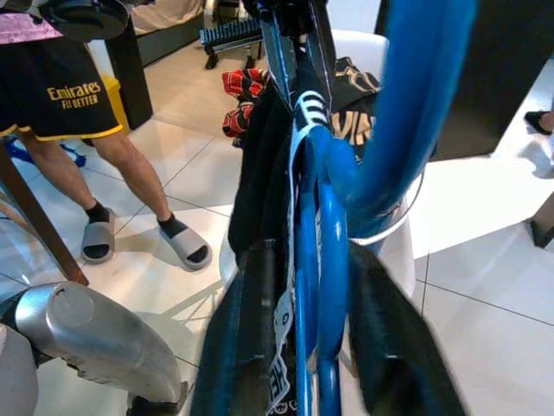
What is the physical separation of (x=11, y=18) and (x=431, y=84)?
96.7 cm

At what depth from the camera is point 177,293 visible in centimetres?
107.5

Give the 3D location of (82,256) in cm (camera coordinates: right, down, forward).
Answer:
(-64.5, 18.1, 114.4)

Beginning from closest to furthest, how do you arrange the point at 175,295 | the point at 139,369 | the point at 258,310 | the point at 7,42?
1. the point at 258,310
2. the point at 139,369
3. the point at 7,42
4. the point at 175,295

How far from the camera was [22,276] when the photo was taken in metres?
1.130

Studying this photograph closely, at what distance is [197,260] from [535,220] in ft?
3.858

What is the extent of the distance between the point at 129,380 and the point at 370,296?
50.6 cm

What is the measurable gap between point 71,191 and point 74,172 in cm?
6.2

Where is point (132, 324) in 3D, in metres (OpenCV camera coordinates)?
(-0.195, 0.164, 0.463)

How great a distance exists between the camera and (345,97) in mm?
542

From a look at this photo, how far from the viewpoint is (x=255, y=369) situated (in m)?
0.065

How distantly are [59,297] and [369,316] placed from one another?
0.406m

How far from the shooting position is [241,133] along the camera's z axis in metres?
0.595

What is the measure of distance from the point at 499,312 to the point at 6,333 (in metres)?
1.155

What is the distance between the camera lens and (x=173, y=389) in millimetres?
551

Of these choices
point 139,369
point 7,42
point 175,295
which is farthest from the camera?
point 175,295

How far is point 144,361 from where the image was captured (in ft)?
1.553

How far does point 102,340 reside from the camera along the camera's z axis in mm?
408

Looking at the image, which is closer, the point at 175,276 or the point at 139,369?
the point at 139,369

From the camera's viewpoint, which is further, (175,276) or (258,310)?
(175,276)

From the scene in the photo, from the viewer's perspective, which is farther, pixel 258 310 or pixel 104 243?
pixel 104 243

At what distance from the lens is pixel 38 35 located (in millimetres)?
773

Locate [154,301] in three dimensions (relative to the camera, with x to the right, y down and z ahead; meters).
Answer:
(-0.374, 0.301, 1.054)
